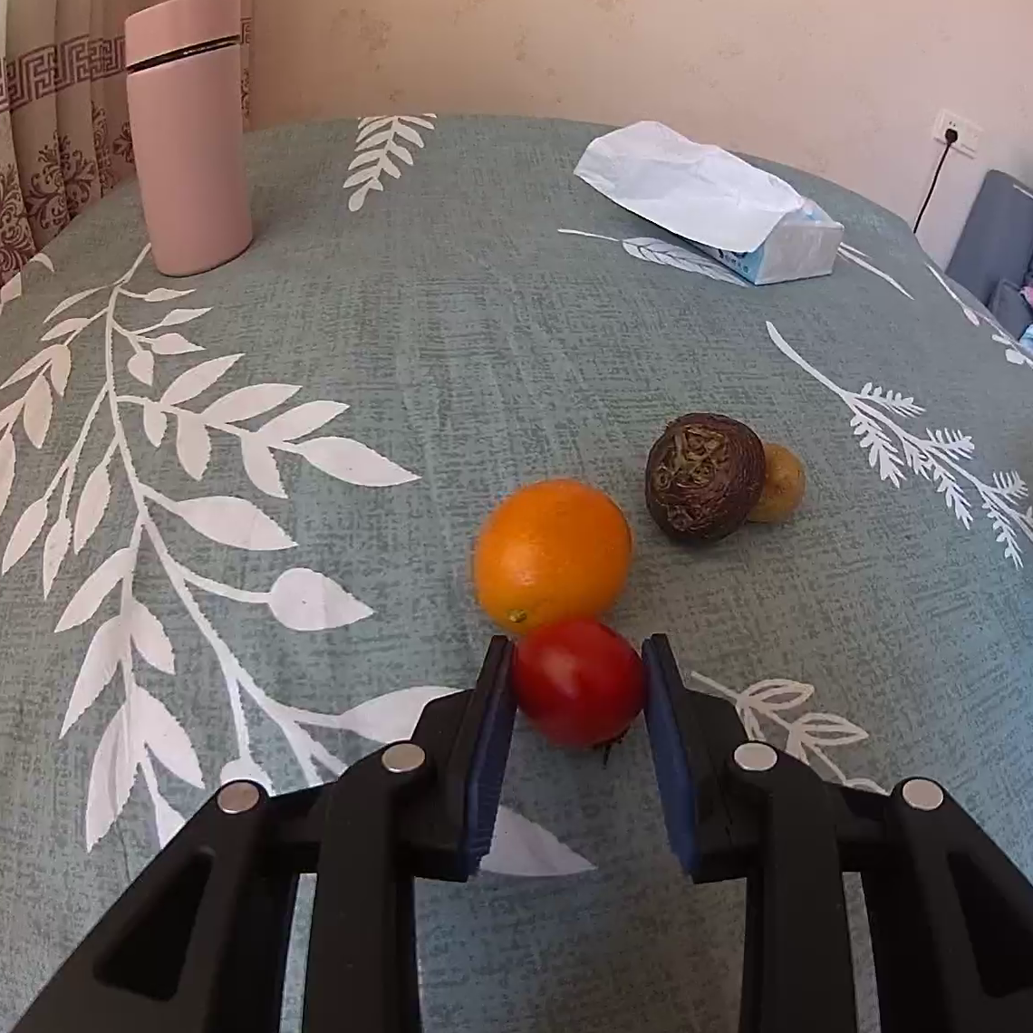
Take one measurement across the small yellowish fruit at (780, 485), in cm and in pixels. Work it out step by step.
Actual span ≈ 2.5 cm
Edge pixels: (772, 524), (789, 448)
Span in pixels = sqrt((789 - 772)^2 + (524 - 448)^2) = 78 px
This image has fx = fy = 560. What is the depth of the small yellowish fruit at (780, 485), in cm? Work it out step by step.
Distance = focal length * actual span / span in pixels = 560 * 2.5 / 78 = 17.9 cm
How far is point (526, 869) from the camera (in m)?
0.105
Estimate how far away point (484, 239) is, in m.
0.276
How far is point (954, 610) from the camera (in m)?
0.171
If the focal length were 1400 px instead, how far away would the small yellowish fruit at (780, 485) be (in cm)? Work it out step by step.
Distance = focal length * actual span / span in pixels = 1400 * 2.5 / 78 = 44.9 cm
